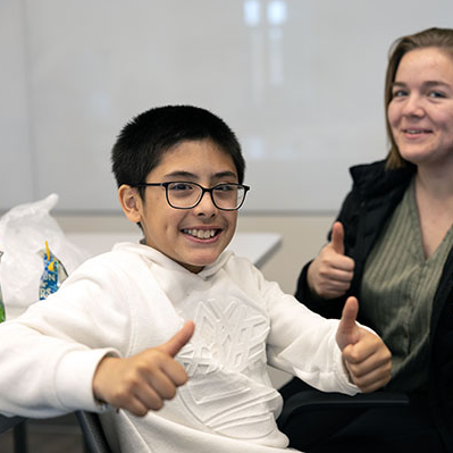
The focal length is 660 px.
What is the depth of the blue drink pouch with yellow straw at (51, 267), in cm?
141.6
